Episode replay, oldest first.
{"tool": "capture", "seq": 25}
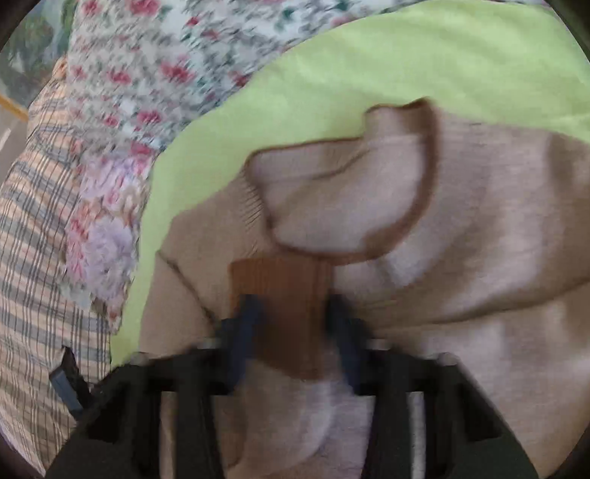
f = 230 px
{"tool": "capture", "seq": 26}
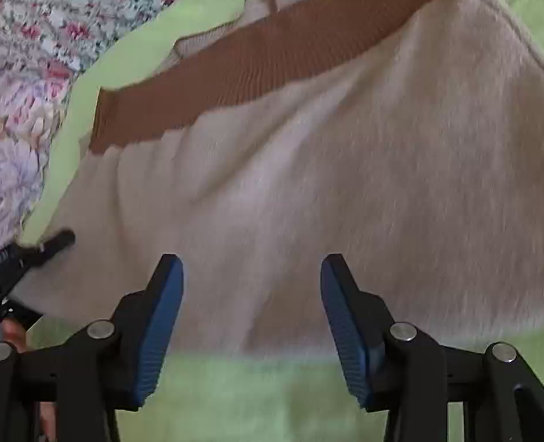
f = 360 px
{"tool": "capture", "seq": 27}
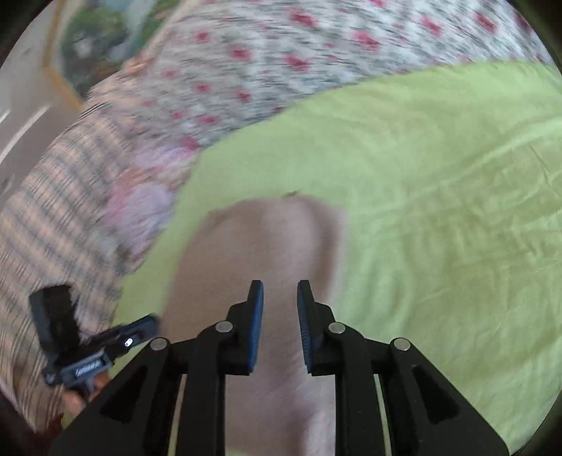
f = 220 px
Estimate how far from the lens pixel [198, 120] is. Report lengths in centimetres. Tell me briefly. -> The range from the camera to pixel [198, 120] is 49.1 cm.
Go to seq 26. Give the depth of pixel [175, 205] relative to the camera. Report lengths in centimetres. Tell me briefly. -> From where the picture was taken, pixel [175, 205] is about 25.0 cm away.
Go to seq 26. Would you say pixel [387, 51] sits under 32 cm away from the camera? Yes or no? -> yes
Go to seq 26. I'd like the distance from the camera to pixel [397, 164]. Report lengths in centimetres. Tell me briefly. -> Pixel [397, 164] has a depth from the camera of 16.1 cm.
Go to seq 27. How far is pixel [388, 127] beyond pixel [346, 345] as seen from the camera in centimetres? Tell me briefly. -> Pixel [388, 127] is more remote from the camera than pixel [346, 345] by 18.1 cm.
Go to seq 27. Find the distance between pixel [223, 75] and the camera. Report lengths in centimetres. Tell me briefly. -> Seen from the camera, pixel [223, 75] lies at a depth of 36.6 cm.
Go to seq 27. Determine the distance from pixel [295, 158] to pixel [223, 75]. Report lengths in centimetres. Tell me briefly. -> As the crow flies, pixel [295, 158] to pixel [223, 75] is 26.8 cm.
